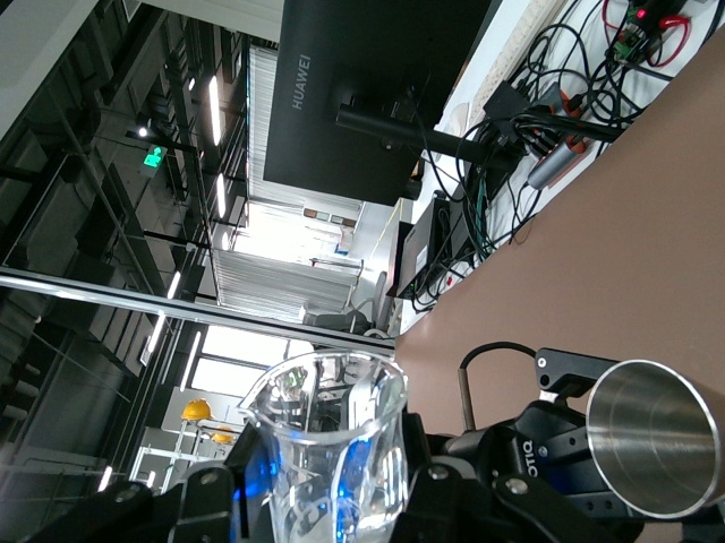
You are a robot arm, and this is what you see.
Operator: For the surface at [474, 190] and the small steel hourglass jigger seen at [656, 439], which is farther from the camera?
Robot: The surface at [474, 190].
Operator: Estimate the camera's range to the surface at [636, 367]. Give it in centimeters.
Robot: 17.4 cm.
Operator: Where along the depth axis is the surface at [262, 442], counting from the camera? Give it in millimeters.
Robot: 139 mm.
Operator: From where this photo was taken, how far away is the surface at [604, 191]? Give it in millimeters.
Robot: 515 mm.
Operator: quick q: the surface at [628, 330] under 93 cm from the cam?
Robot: Yes.
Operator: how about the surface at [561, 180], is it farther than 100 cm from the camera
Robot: No.
